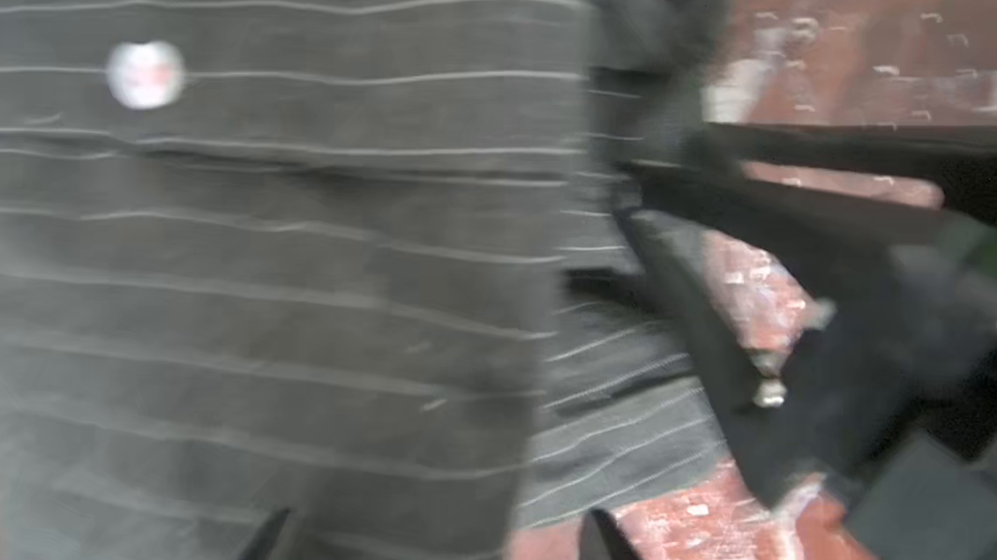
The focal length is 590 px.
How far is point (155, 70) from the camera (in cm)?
11.5
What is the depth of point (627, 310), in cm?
18.7
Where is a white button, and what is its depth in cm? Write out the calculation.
Location: (145, 74)
Edge pixels: (105, 79), (185, 72)
Apparent size = √((185 - 105)² + (79 - 72)²) = 80 px
Real size ≈ 1.6 cm
Distance = focal length × real size / apparent size = 590 × 1.6 / 80 = 11.8 cm
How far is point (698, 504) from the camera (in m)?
0.245
